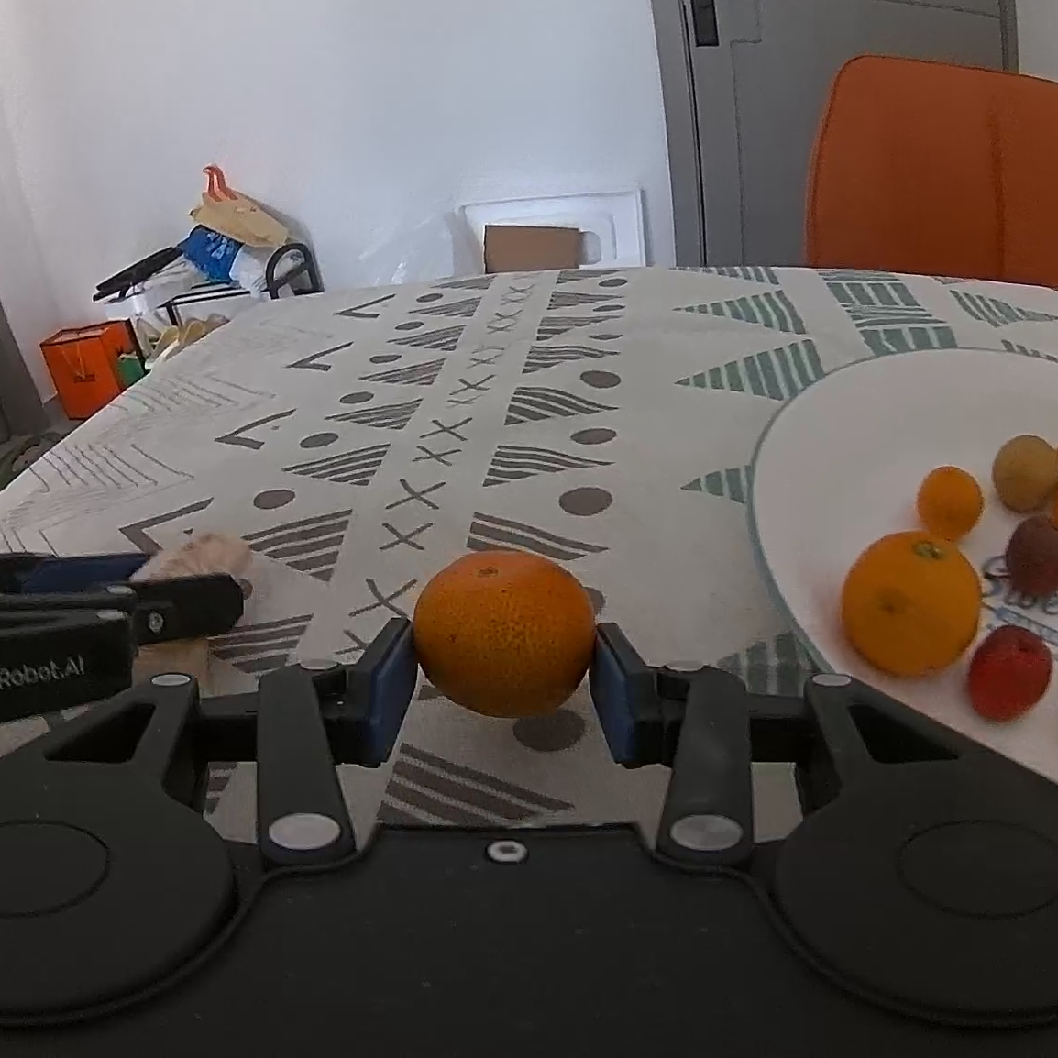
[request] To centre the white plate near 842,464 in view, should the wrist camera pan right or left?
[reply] right
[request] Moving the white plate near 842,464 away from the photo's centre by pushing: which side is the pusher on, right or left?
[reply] left
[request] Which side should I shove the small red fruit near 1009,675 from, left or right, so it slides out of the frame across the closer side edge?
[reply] left
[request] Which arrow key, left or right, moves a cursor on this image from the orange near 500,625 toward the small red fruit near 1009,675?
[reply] right
